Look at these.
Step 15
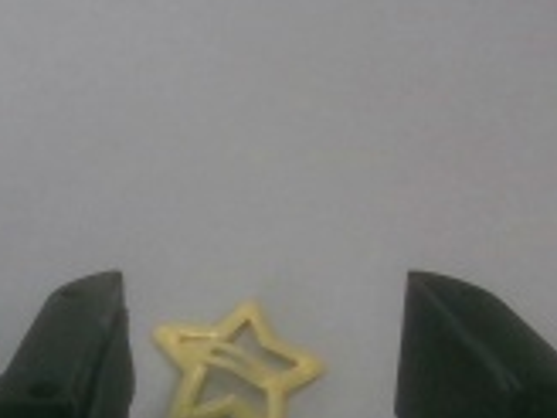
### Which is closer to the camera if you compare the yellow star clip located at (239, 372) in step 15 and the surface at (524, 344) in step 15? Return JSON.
{"estimate": "surface at (524, 344) in step 15"}

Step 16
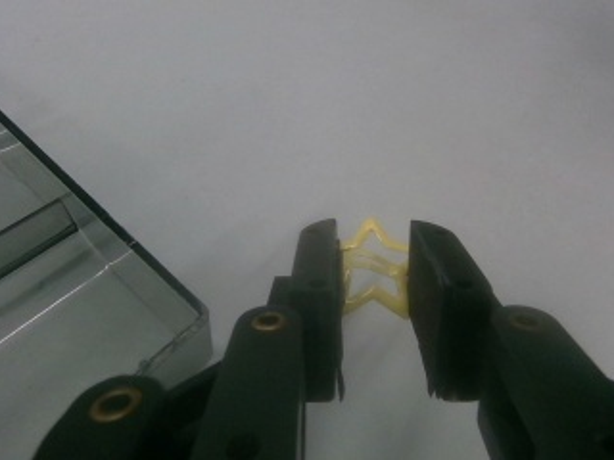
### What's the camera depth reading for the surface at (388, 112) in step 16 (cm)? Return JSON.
{"estimate_cm": 19.7}

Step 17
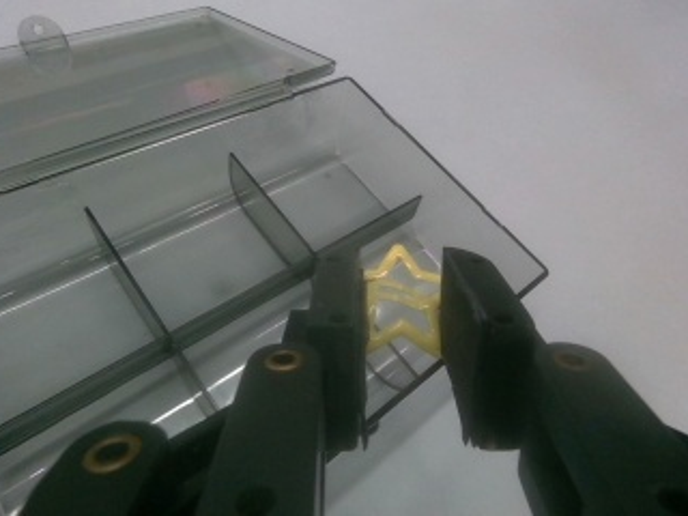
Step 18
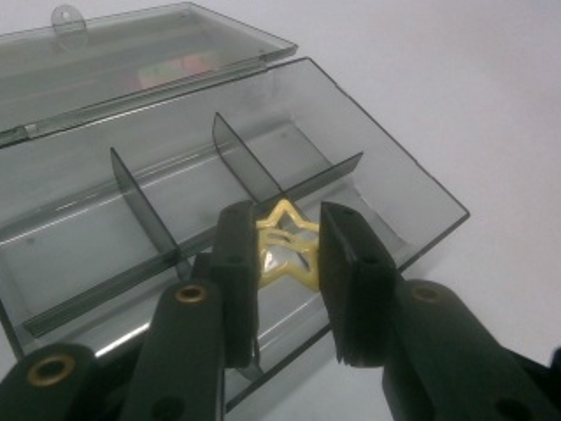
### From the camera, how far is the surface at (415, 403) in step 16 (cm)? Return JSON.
{"estimate_cm": 13.0}

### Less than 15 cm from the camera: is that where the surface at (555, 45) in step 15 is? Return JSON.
{"estimate": false}

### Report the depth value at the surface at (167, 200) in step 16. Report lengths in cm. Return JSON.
{"estimate_cm": 15.6}

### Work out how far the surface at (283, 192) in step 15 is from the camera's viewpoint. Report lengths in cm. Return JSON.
{"estimate_cm": 16.7}

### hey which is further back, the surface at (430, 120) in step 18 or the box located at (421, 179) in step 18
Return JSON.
{"estimate": "surface at (430, 120) in step 18"}

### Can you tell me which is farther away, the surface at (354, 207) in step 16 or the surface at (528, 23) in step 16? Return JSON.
{"estimate": "surface at (528, 23) in step 16"}

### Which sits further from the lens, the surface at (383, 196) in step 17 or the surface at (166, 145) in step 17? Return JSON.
{"estimate": "surface at (383, 196) in step 17"}

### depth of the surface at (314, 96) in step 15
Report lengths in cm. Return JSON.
{"estimate_cm": 19.1}

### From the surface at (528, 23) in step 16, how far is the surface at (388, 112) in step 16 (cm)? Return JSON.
{"estimate_cm": 14.3}

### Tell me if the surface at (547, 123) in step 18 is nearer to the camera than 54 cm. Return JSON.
{"estimate": true}

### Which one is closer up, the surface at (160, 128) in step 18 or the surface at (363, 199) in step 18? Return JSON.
{"estimate": "surface at (160, 128) in step 18"}

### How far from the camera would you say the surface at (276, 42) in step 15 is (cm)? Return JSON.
{"estimate_cm": 20.3}

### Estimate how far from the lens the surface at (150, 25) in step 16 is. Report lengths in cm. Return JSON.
{"estimate_cm": 20.3}

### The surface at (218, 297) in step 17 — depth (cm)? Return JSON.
{"estimate_cm": 18.6}

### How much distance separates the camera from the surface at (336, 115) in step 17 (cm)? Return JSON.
{"estimate_cm": 22.5}

